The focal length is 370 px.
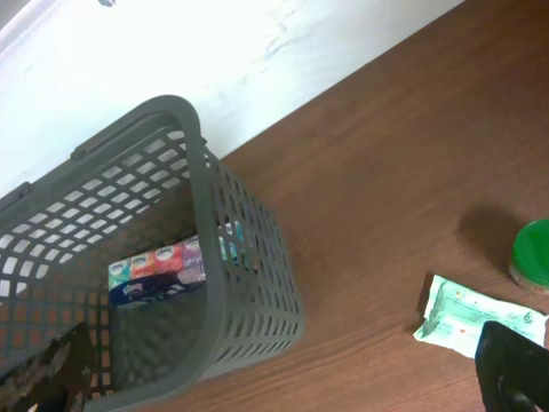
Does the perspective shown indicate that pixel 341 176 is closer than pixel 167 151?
No

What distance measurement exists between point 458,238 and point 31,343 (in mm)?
620

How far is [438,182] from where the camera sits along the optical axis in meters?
0.513

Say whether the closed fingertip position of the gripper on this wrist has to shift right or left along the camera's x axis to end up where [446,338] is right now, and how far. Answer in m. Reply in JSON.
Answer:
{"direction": "right", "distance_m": 0.200}

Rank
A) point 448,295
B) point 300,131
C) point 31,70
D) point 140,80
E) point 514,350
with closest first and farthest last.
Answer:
point 514,350
point 448,295
point 31,70
point 140,80
point 300,131

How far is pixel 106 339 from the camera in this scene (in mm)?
645

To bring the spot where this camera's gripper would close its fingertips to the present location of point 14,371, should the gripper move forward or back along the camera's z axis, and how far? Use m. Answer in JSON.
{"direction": "back", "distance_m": 0.025}

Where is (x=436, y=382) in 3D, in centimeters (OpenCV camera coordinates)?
(19.4, 21.2, 43.5)

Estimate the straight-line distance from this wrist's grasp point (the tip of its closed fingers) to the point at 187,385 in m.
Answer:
0.228

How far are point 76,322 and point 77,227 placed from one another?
168 millimetres

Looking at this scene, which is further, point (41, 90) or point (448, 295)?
point (41, 90)

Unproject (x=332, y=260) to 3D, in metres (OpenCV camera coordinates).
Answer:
(0.087, 0.081, 0.551)

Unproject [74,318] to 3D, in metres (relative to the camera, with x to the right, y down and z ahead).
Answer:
(-0.325, 0.184, 0.616)

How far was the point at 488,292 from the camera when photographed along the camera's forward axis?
0.440m

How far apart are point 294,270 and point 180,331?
212 mm

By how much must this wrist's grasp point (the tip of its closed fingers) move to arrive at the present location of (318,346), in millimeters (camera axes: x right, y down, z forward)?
(59, 162, 424)

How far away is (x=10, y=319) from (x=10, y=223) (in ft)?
0.455

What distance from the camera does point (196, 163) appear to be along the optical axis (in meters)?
0.350

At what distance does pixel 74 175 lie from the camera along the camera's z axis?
47.4 cm

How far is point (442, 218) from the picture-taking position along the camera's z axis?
495 millimetres

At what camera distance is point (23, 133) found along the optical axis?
55.7cm

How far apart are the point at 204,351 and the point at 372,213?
343 mm

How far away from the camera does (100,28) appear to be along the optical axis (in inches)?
18.26

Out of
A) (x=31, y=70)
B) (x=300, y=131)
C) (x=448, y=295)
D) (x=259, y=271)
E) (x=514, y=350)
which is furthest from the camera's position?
(x=300, y=131)

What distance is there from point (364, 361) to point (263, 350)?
0.495 feet

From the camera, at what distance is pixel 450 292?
0.444 metres

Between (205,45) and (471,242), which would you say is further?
(205,45)
